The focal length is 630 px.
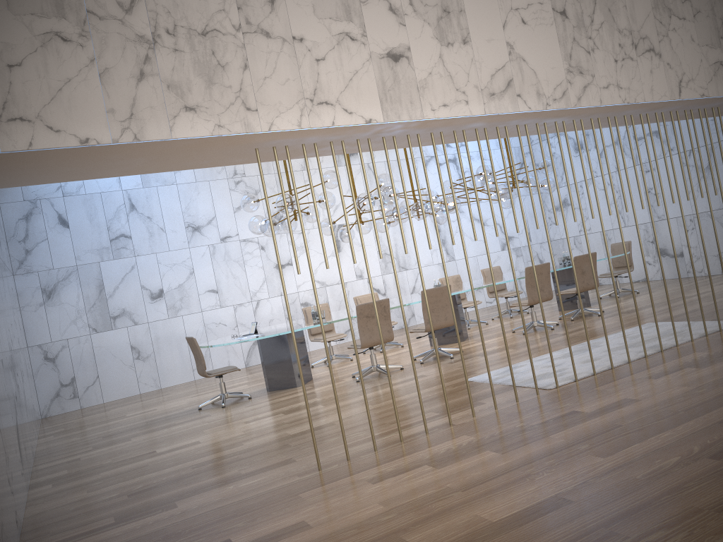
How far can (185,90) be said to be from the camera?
4.21 metres

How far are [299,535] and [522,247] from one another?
13006 millimetres

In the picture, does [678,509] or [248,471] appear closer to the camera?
[678,509]

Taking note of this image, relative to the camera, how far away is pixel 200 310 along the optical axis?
12014mm

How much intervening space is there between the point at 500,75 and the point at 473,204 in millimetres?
9767

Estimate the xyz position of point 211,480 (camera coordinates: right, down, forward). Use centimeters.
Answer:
(-119, 166, 495)

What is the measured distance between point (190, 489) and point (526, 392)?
10.1 feet

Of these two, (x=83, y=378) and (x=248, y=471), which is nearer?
(x=248, y=471)

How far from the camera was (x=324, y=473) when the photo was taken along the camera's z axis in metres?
4.58

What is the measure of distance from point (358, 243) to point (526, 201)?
192 inches

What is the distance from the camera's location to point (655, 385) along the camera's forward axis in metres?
5.17

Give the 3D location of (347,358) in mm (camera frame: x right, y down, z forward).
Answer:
(-228, 1441, 10351)

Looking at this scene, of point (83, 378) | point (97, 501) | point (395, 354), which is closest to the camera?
point (97, 501)

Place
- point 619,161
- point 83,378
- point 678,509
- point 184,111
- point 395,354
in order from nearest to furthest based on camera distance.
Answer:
1. point 678,509
2. point 184,111
3. point 395,354
4. point 83,378
5. point 619,161

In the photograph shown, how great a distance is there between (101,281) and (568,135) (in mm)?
10836

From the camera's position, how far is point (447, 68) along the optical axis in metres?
5.18

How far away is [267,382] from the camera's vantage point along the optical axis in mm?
8797

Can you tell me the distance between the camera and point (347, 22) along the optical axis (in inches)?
189

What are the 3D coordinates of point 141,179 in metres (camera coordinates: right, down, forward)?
(-4.13, -1.72, 11.76)

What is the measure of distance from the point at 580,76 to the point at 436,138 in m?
1.44

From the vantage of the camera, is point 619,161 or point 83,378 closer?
point 83,378

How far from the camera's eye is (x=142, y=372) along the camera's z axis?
11.5 meters

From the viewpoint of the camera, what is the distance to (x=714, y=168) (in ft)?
39.0
